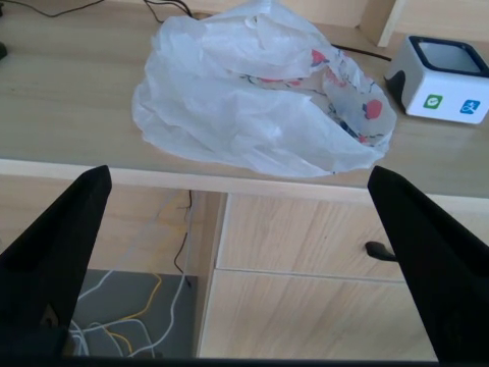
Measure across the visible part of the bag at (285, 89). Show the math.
Real size ≈ 27.1 cm
Opposite edges: (147, 64), (392, 110)
Size in pixels = √((392 − 147)² + (110 − 64)²) = 249 px
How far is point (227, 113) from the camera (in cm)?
25.0
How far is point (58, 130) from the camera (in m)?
0.346
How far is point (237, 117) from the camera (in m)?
0.245
